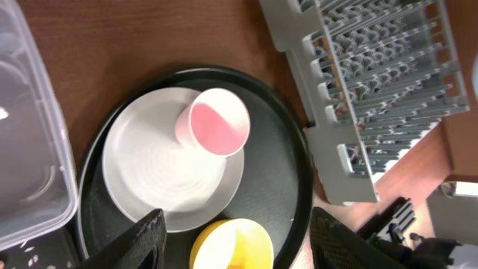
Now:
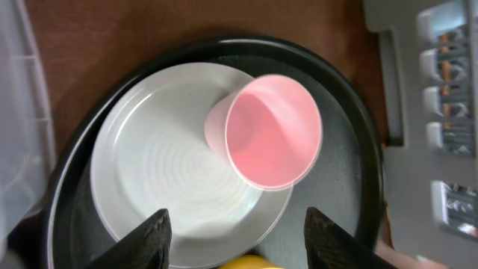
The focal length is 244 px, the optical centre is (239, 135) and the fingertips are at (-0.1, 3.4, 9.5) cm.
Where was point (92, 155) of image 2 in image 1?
[102, 159]
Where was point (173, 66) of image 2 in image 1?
[147, 93]
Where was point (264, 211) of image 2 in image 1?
[227, 185]
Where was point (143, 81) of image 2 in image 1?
[128, 106]
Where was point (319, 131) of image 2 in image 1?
[247, 119]
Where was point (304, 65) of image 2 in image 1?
[237, 80]
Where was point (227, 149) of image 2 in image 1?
[196, 140]
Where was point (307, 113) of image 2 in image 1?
[238, 110]
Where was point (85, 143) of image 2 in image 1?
[95, 153]
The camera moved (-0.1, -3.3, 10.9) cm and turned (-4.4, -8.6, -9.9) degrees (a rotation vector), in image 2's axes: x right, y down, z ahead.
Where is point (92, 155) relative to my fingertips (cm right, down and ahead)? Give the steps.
Match in image 1: (102, 159)
Lens distortion: small
Corrected for the turn = (102, 159) rotated by (4.4, 8.6, 9.9) degrees = (146, 120)
Parallax in x = 146 - 92 = 54 px
Pixels from centre = 146 - 239 = -93 px
Depth = (focal length × move right - pixels from centre × move ahead) / parallax = (244 × (-0.1) - (-93) × 10.9) / 54 = (-24.4 - (-1013.7)) / 54 = 989.3 / 54 = 18.3 cm
Right of the camera = (x - centre x) × depth / focal length = (92 - 239) × 18.3 / 244 = -11.0 cm
Down from the camera = (y - centre y) × depth / focal length = (155 - 135) × 18.3 / 244 = 1.5 cm
Offset = (right, down, depth) - fingertips = (-11.0, 1.5, 18.3) - (-0.1, 3.4, 9.5) = (-10.9, -1.9, 8.8) cm
Between the fingers? no
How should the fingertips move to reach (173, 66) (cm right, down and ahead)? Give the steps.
Match in image 1: (147, 93)
Lens distortion: small
Corrected for the turn = (147, 93) rotated by (4.4, 8.6, 9.9) degrees = (195, 64)
Parallax in x = 195 - 173 = 22 px
Pixels from centre = 195 - 239 = -44 px
Depth = (focal length × move right - pixels from centre × move ahead) / parallax = (244 × (-0.1) - (-44) × 10.9) / 22 = (-24.4 - (-479.6)) / 22 = 455.2 / 22 = 20.7 cm
Right of the camera = (x - centre x) × depth / focal length = (173 - 239) × 20.7 / 244 = -5.6 cm
Down from the camera = (y - centre y) × depth / focal length = (66 - 135) × 20.7 / 244 = -5.9 cm
Offset = (right, down, depth) - fingertips = (-5.6, -5.9, 20.7) - (-0.1, 3.4, 9.5) = (-5.5, -9.3, 11.2) cm
Between the fingers? no
